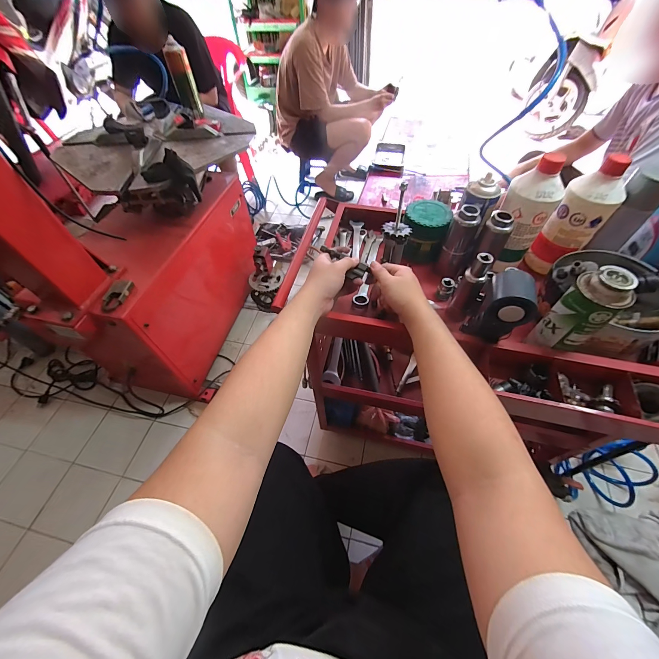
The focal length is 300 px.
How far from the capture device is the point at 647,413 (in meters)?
0.430

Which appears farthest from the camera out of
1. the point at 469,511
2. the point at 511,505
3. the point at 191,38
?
the point at 191,38

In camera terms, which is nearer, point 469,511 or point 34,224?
point 469,511

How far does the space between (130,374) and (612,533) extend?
64.81 inches

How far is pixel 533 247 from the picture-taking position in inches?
25.20

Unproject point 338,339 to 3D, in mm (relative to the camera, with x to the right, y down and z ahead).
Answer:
(26, 30, 869)

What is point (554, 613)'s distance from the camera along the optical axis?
184 millimetres

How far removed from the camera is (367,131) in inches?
69.31

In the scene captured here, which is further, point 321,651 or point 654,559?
point 654,559

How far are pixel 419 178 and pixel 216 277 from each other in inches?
56.97

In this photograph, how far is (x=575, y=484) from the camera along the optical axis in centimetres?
74.5

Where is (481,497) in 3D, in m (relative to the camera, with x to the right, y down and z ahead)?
(0.142, 0.157, 0.277)

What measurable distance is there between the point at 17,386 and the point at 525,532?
1.766m

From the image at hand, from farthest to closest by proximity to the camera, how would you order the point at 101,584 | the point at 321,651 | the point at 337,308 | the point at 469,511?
the point at 337,308, the point at 321,651, the point at 469,511, the point at 101,584

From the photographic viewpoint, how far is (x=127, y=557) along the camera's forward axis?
19.3 centimetres

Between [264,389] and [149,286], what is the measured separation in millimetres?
726

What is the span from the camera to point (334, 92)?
1968 millimetres

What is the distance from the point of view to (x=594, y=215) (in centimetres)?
52.8

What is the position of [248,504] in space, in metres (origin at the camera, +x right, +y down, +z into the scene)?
(-0.076, 0.163, 0.276)

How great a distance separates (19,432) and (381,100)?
235.3 cm

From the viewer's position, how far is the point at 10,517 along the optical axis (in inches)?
40.23

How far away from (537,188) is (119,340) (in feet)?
5.568

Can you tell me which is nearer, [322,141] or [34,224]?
[34,224]
